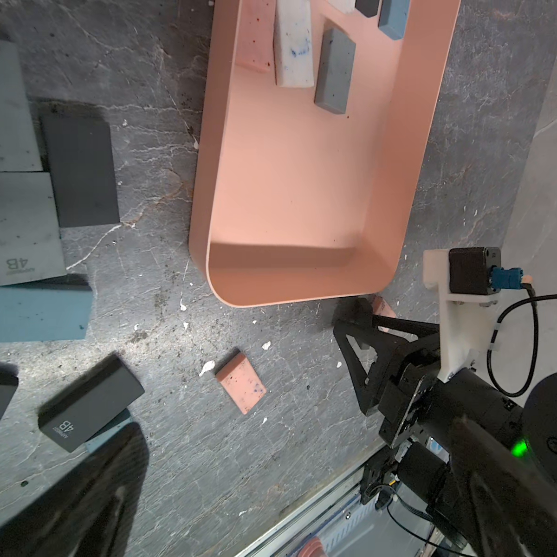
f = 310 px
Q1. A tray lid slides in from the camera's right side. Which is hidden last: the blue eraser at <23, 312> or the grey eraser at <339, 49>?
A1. the blue eraser

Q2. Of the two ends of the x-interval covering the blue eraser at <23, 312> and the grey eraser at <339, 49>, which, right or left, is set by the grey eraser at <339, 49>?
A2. right

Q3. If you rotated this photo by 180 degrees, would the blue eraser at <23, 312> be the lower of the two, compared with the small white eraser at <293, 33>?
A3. no

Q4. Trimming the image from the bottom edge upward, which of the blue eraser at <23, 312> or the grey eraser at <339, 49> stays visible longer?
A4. the grey eraser

